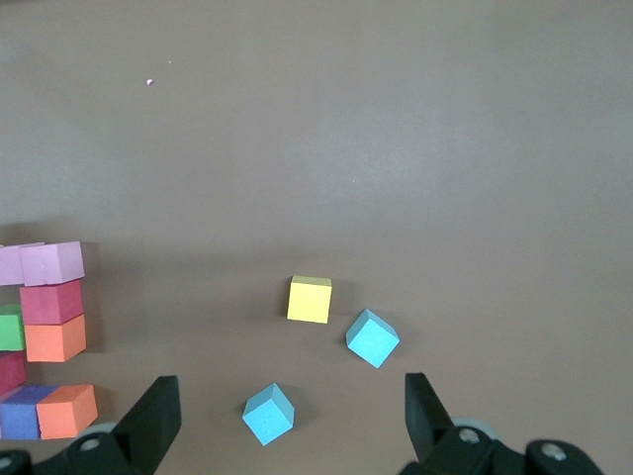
| the spot at 529,301 camera distance (centimeters) | 65.1 |
| measured depth of the spot at 76,48 (centimeters) | 61.2 |
| the spot at 442,48 depth (centimeters) | 60.8 |
| the spot at 612,380 camera depth (centimeters) | 66.6 |
| lens-to-spot at 471,55 distance (centimeters) | 60.9 |
| true distance the spot at 233,360 to the spot at 5,251 (centimeters) | 38.8 |
| the spot at 5,251 depth (centimeters) | 57.0 |
